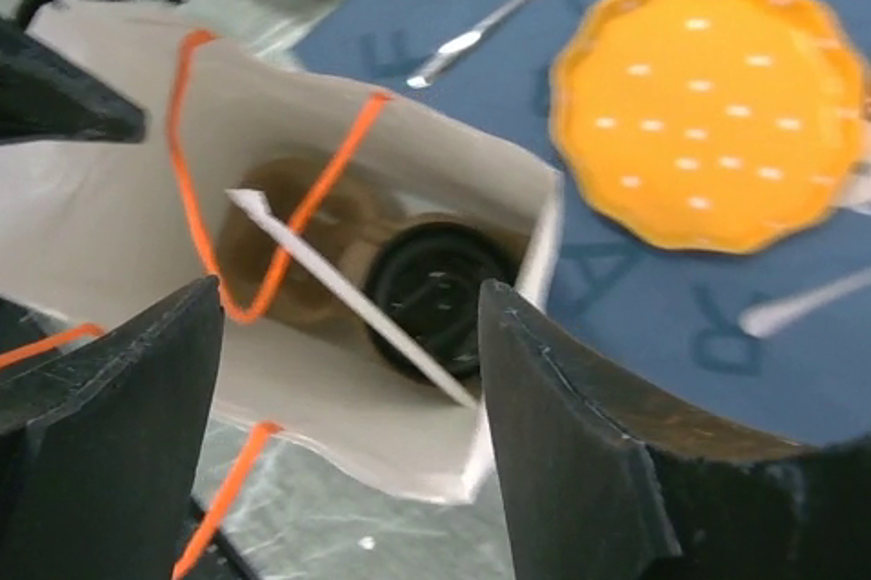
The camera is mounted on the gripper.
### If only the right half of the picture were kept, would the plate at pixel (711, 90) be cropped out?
no

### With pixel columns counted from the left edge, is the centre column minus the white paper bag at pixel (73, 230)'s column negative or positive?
positive

